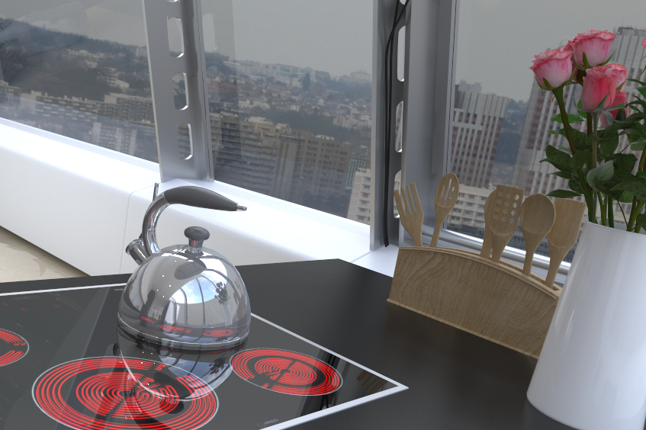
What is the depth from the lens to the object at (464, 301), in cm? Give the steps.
Edge pixels: (396, 261), (551, 321)
Actual size across the line of sight ≈ 34.0 cm
Size in the image = √((551 − 396)² + (321 − 261)²) = 166 px
Focal length ≈ 680 px
Distance = focal length × actual size / size in the image = 680 × 34.0 / 166 = 139.3 cm
